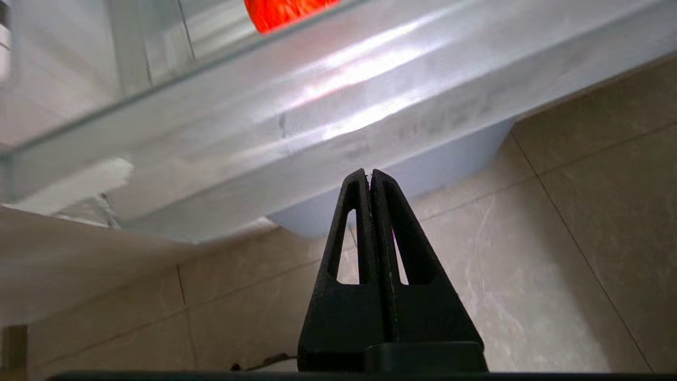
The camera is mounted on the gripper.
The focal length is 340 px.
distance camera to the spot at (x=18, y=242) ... 26 inches
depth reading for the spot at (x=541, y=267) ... 39 inches
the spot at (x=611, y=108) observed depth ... 43 inches
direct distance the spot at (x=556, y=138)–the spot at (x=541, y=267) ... 17 inches
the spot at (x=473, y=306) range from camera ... 39 inches
